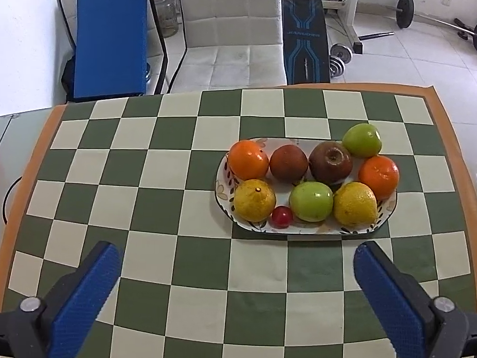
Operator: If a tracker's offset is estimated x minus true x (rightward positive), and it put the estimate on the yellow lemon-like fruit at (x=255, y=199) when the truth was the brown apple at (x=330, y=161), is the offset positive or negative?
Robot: Negative.
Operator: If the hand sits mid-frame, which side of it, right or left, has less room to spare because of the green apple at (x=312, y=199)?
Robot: Right.
